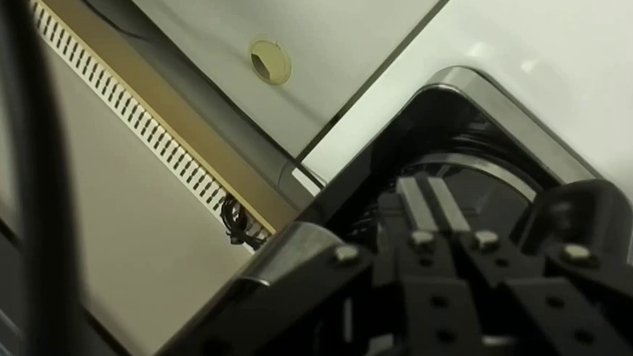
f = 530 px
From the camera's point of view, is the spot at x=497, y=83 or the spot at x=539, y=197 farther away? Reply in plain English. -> The spot at x=497, y=83, by depth.
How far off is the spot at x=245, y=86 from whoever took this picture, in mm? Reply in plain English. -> About 754 millimeters.
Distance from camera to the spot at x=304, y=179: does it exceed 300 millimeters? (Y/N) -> Y
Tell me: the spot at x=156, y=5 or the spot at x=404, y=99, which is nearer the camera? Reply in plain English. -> Pretty sure it's the spot at x=404, y=99.
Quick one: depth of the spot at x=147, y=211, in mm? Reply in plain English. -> Roughly 688 millimeters from the viewpoint.
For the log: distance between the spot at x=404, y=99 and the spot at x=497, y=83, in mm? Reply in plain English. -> Just about 88 millimeters.
